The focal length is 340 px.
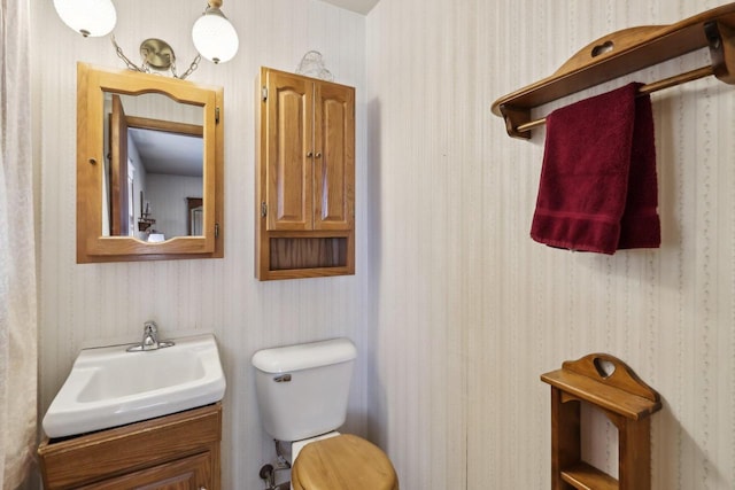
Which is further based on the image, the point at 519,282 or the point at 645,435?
the point at 519,282

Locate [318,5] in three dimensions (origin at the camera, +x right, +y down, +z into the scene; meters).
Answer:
(-0.25, -1.25, 1.76)

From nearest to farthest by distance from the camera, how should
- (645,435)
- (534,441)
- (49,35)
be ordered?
(645,435), (534,441), (49,35)

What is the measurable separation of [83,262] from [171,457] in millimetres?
760

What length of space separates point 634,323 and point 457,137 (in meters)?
0.83

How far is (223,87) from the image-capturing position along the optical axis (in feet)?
4.95

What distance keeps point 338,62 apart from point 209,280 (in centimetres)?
130

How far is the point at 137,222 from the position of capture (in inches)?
52.9

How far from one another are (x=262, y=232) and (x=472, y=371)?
103 cm

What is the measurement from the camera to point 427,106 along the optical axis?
1443 mm

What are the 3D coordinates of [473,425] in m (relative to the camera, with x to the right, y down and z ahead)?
(0.38, 0.65, 1.22)

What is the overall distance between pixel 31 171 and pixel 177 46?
760 millimetres

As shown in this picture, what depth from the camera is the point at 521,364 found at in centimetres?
105

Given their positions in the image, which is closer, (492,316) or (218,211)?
(492,316)

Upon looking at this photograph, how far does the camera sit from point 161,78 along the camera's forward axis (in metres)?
1.36

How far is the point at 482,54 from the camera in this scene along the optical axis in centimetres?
117

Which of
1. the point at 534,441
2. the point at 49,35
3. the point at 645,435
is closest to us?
the point at 645,435

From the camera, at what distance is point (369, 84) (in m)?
1.87

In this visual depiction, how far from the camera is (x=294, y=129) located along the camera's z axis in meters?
1.51

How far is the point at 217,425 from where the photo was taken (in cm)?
116

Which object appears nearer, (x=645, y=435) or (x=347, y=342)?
(x=645, y=435)

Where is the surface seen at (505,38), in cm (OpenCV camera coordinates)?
(44, -66, 109)

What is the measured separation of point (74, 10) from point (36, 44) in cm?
25
